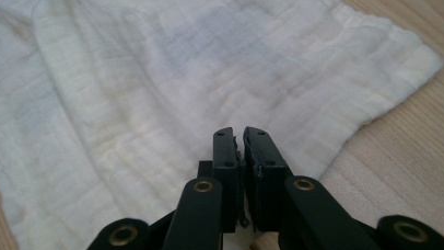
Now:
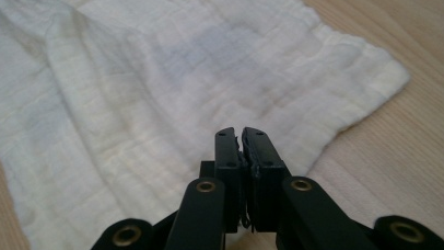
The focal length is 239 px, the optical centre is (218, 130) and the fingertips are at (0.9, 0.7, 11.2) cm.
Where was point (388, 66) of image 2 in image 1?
[418, 51]
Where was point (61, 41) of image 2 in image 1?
[50, 20]
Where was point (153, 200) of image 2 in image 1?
[154, 198]
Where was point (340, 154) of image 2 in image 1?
[362, 150]
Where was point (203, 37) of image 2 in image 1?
[210, 19]
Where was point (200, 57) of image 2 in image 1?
[206, 40]
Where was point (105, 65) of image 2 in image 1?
[100, 47]
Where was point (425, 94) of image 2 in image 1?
out of view
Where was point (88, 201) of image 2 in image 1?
[82, 198]
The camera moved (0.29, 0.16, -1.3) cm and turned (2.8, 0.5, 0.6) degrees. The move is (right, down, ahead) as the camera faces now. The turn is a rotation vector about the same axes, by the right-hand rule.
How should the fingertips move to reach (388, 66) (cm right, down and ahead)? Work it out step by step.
In image 1: (418, 51)
Lens distortion: small
With the camera's turn undone = (418, 51) rotated by (-2.8, -0.5, -0.6) degrees = (411, 62)
Shift in x = 411 - 388 = 23 px
Pixels from centre = 411 - 218 = 193 px
Depth = (focal length · move right - pixels from centre · move ahead) / shift = (239 · 0.29 - 193 · (-1.3)) / 23 = (69.31 - (-250.9)) / 23 = 320.21 / 23 = 13.9 cm
Right of the camera = (x - centre x) · depth / focal length = (388 - 218) · 13.9 / 239 = 9.9 cm
Down from the camera = (y - centre y) · depth / focal length = (66 - 130) · 13.9 / 239 = -3.7 cm
From the fingertips = (right, down, depth) - fingertips = (9.9, -3.7, 13.9) - (0.9, 0.7, 11.2) = (9.0, -4.4, 2.7) cm
Between the fingers? no
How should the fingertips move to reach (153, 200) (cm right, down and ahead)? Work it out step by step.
In image 1: (154, 198)
Lens distortion: small
With the camera's turn undone = (154, 198) rotated by (-2.8, -0.5, -0.6) degrees = (152, 212)
Shift in y = 212 - 200 = 12 px
Pixels from centre = 212 - 130 = 82 px
Depth = (focal length · move down - pixels from centre · move ahead) / shift = (239 · 0.16 - 82 · (-1.3)) / 12 = (38.24 - (-106.6)) / 12 = 144.84 / 12 = 12.1 cm
Right of the camera = (x - centre x) · depth / focal length = (153 - 218) · 12.1 / 239 = -3.3 cm
Down from the camera = (y - centre y) · depth / focal length = (200 - 130) · 12.1 / 239 = 3.5 cm
From the fingertips = (right, down, depth) - fingertips = (-3.3, 3.5, 12.1) - (0.9, 0.7, 11.2) = (-4.2, 2.8, 0.9) cm
Between the fingers? no
